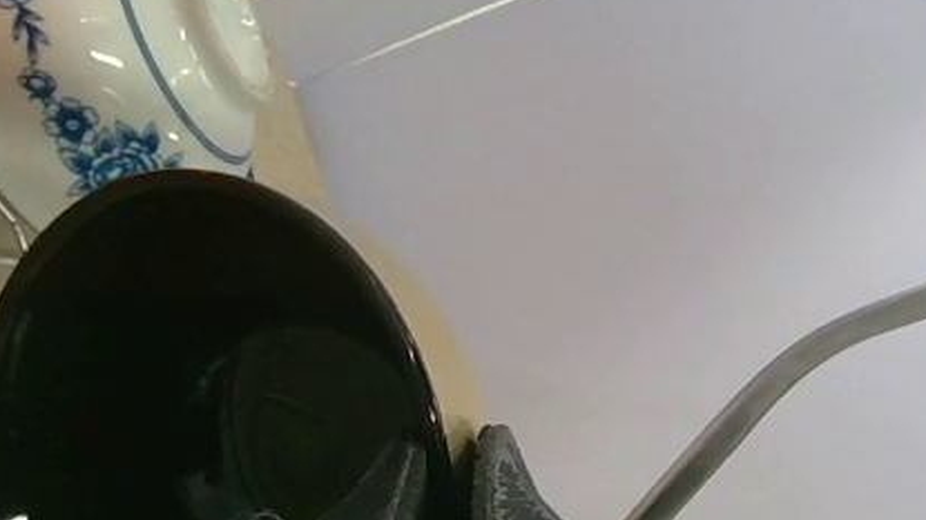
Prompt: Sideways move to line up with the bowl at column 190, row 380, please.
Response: Left by 5.7cm

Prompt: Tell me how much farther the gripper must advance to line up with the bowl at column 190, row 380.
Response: 2.8cm

